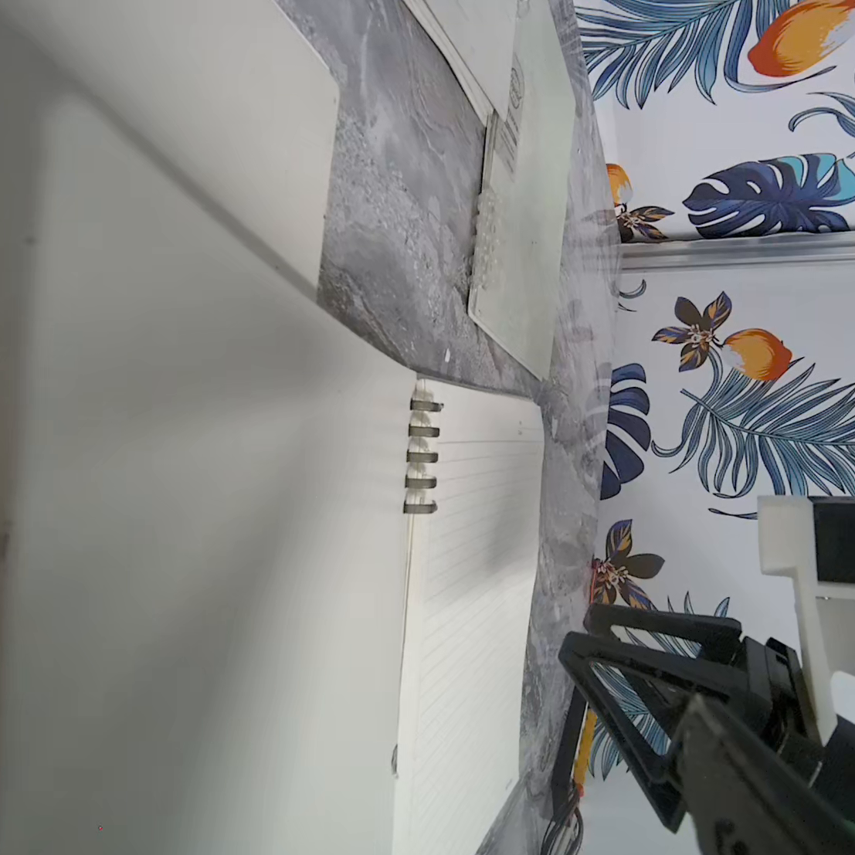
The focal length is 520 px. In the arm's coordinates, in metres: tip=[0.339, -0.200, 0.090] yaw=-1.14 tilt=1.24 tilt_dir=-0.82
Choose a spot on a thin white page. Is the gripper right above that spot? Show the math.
Thin white page: at (475, 545)
Where the gripper would land: (182, 650)
Gap right in the image ~ 0.177 m
Gap up in the image ~ -0.037 m (as if seen from straight overhead; perspective puts the point's pixel above the landing spot)
Image right, in the arm's axes = (cos(yaw), sin(yaw)) = (cos(-1.14), sin(-1.14)) = (0.418, -0.909)
Image up, in the arm's axes = (-sin(yaw), cos(yaw)) = (0.909, 0.418)
Move = gap right * image right + gap up * image up = 0.177 * (0.418, -0.909) + (-0.037) * (0.909, 0.418) = (0.040, -0.176) m
Goal = tip + move = (0.339, -0.200) + (0.040, -0.176) = (0.379, -0.376) m
Length of the move = sqrt(0.040**2 + (-0.176)**2) = 0.180 m
Lined up (within 0.02 m)? 0.180 >= 0.02, so no
